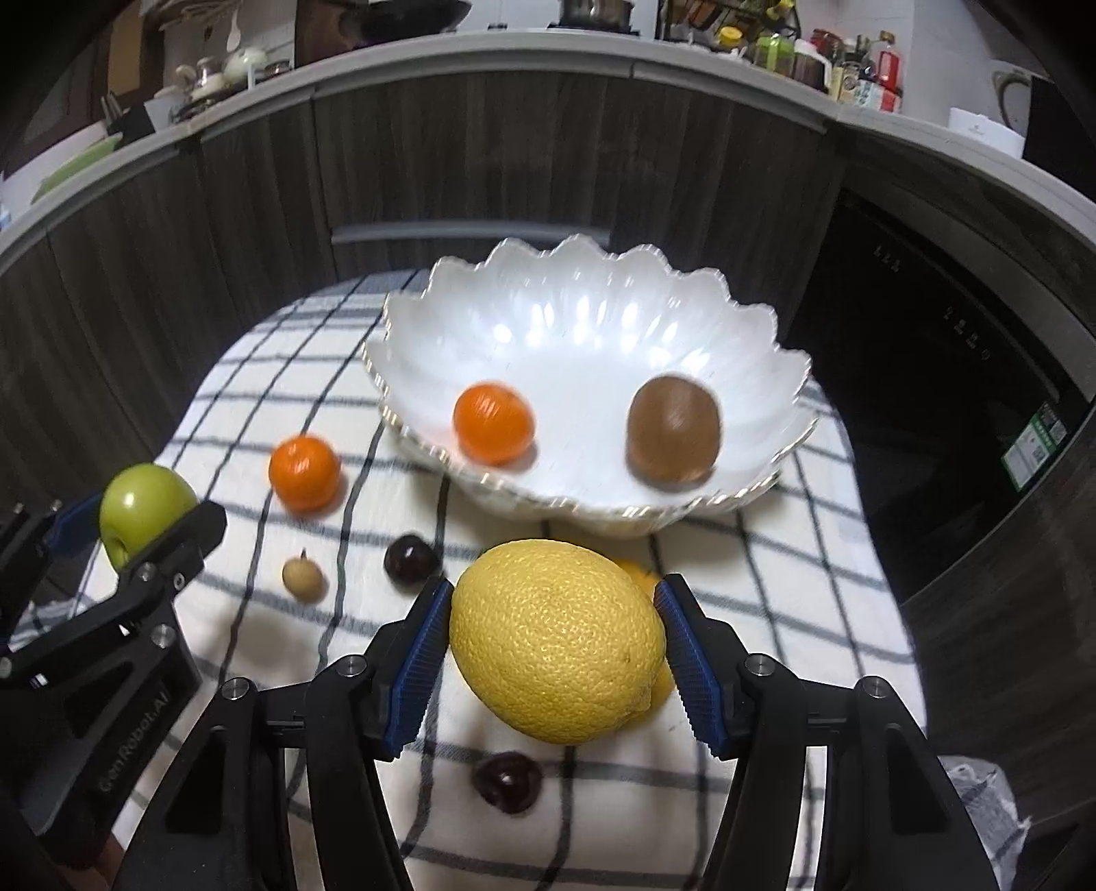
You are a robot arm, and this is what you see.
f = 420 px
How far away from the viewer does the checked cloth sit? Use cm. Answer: The camera sees the checked cloth at a depth of 14.1 centimeters.
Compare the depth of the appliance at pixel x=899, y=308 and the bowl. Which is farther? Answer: Ranking the appliance at pixel x=899, y=308 and the bowl by depth, the farther comes out as the appliance.
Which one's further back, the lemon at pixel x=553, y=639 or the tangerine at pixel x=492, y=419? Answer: Of the lemon at pixel x=553, y=639 and the tangerine at pixel x=492, y=419, the camera is farther from the tangerine.
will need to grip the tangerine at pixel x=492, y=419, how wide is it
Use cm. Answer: The width of the tangerine at pixel x=492, y=419 is 4.4 centimeters.
